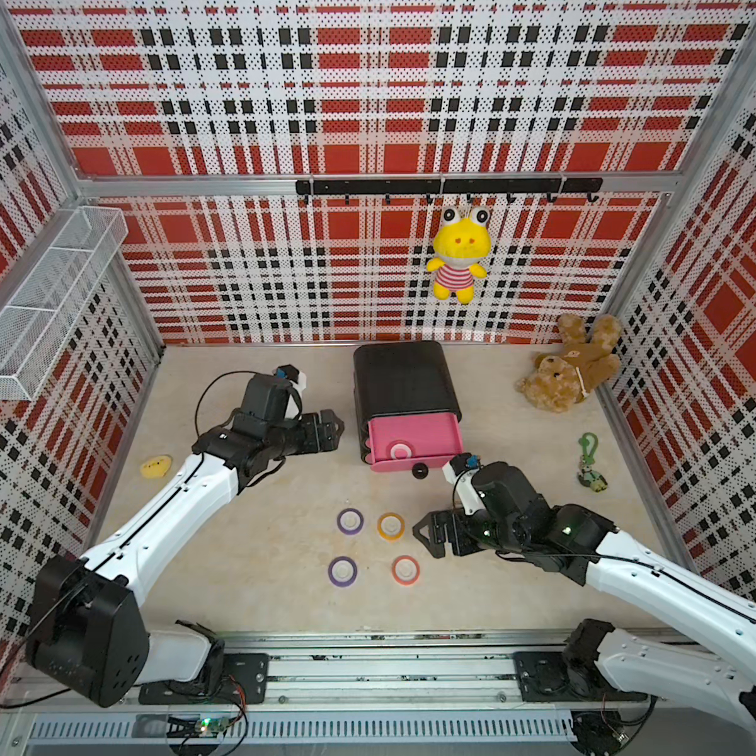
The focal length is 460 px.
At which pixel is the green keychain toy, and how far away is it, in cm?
(589, 440), 105.0 cm
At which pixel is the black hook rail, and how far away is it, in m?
(306, 189), 0.903 m
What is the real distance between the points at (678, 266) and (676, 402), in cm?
28.2
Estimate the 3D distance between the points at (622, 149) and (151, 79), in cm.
87.1
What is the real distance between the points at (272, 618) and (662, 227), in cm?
109.7
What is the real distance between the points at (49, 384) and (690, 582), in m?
1.015
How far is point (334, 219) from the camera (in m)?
0.998
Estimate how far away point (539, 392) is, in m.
1.065
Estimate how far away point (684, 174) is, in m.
0.892
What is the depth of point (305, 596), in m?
0.842
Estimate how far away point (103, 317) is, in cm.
104.9
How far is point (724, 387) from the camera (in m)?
0.840
